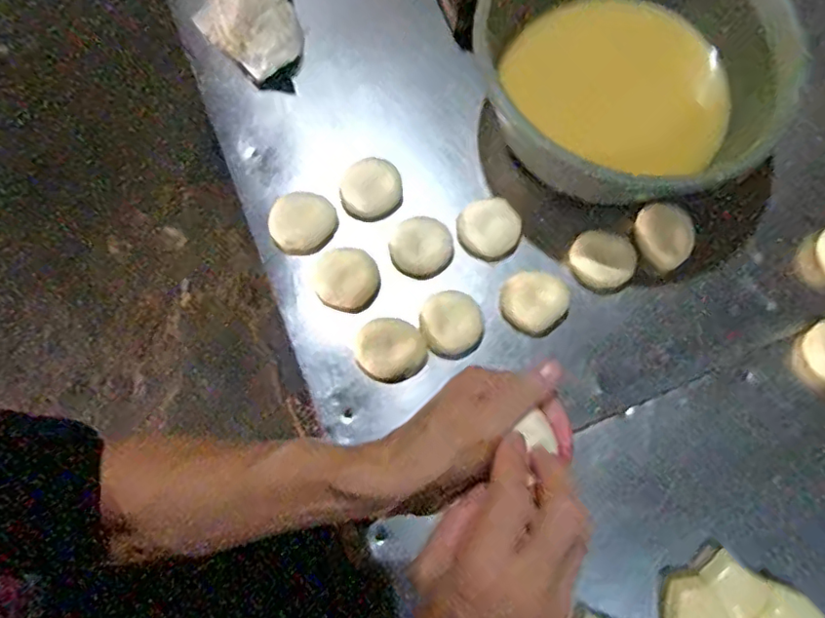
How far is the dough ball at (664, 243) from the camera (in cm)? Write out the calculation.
Edge pixels: (663, 202), (663, 274)
Real span ~ 7.4 cm
Apparent span = 274 - 202 = 72 px
Focal length ~ 580 px
Distance = focal length * real span / apparent span = 580 * 7.4 / 72 = 59.6 cm
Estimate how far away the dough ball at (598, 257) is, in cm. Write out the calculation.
Edge pixels: (567, 261), (637, 261)
Real span ~ 7.1 cm
Apparent span = 637 - 567 = 70 px
Distance = focal length * real span / apparent span = 580 * 7.1 / 70 = 58.8 cm
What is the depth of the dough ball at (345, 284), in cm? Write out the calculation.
Edge pixels: (311, 279), (380, 279)
Real span ~ 6.8 cm
Apparent span = 380 - 311 = 69 px
Distance = focal length * real span / apparent span = 580 * 6.8 / 69 = 57.2 cm
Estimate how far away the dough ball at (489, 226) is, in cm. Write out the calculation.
Edge pixels: (456, 229), (522, 229)
Real span ~ 6.6 cm
Apparent span = 522 - 456 = 66 px
Distance = focal length * real span / apparent span = 580 * 6.6 / 66 = 58.0 cm
